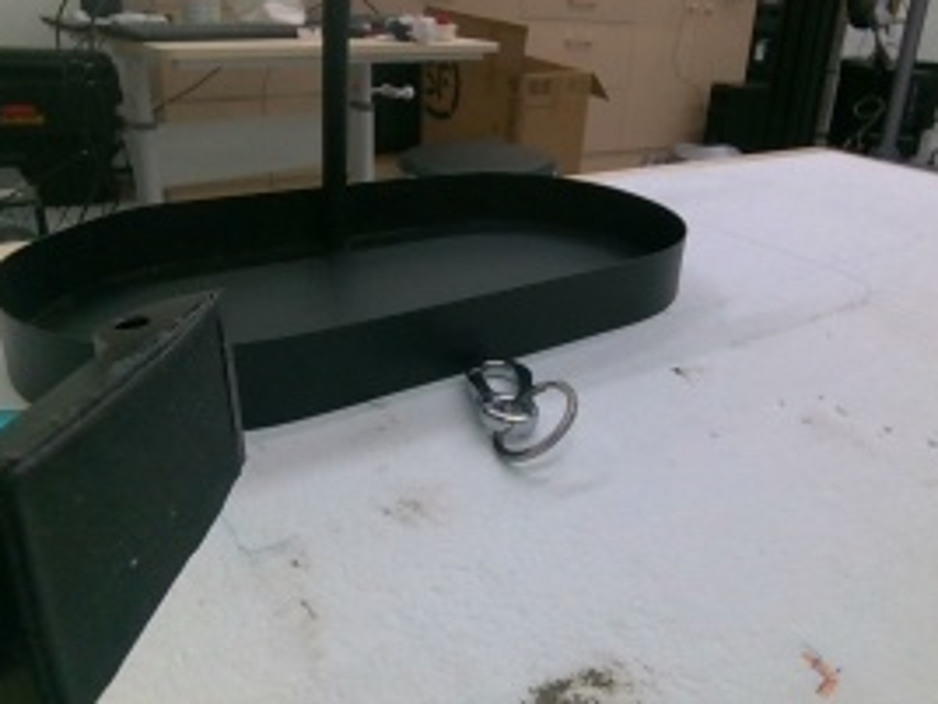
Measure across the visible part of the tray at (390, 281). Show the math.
True size ≈ 25.8 cm
Edge pixels: (2, 338), (681, 265)
Size in the image = sqrt((681 - 2)^2 + (338 - 265)^2) = 683 px
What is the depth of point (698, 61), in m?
3.314
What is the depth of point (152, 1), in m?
1.775
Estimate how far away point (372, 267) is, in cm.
37.2
